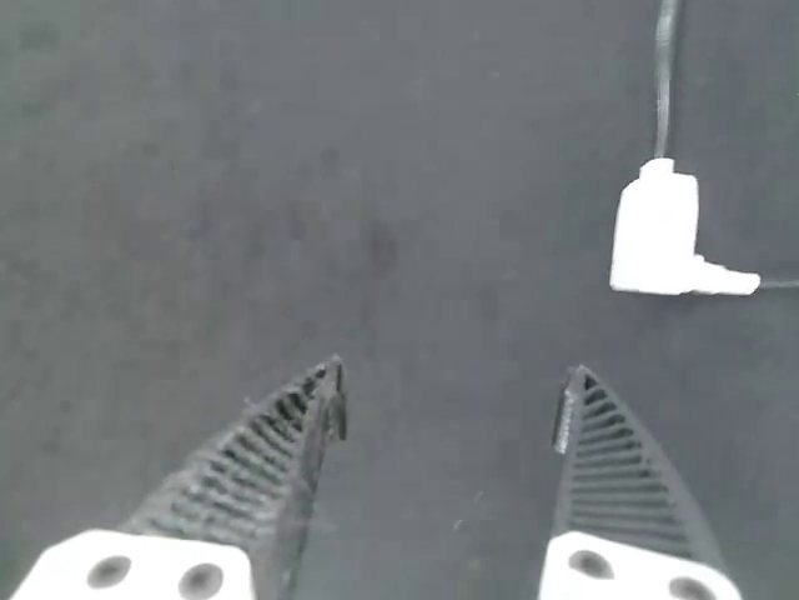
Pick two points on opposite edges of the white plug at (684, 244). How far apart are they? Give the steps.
True size ~ 5.0 cm
Edges: (684, 174), (684, 293)
Size in pixels = 293 - 174 = 119 px
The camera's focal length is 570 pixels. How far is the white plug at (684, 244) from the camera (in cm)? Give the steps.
Depth = focal length * true size / size in pixels = 570 * 5.0 / 119 = 23.9 cm
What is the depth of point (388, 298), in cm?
25.8
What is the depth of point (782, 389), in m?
0.26
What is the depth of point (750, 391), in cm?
26.3
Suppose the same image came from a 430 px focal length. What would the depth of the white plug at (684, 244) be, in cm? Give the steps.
Depth = focal length * true size / size in pixels = 430 * 5.0 / 119 = 18.1 cm
